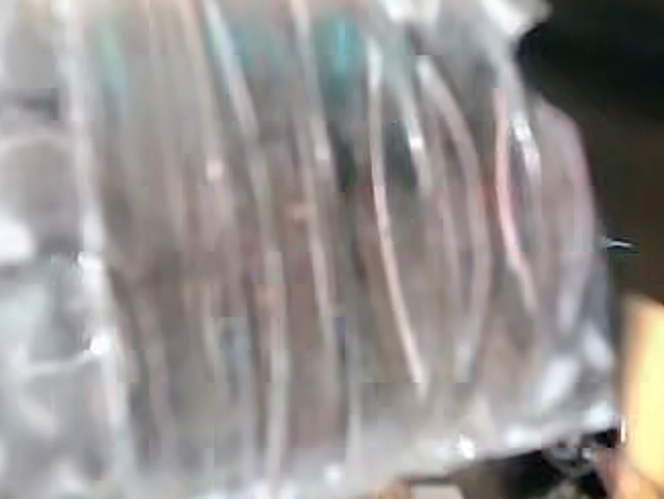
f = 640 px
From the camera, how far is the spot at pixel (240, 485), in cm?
The spot at pixel (240, 485) sits about 8.5 cm away.

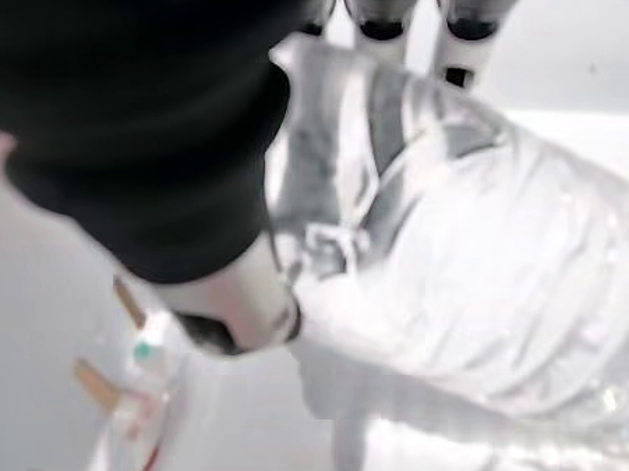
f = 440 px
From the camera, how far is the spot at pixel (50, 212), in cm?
The spot at pixel (50, 212) sits about 6.9 cm away.

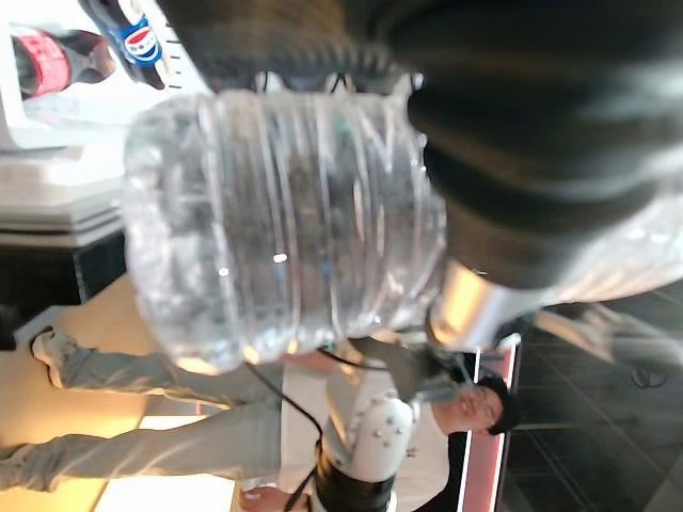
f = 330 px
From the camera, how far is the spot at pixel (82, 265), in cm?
The spot at pixel (82, 265) sits about 12.4 cm away.

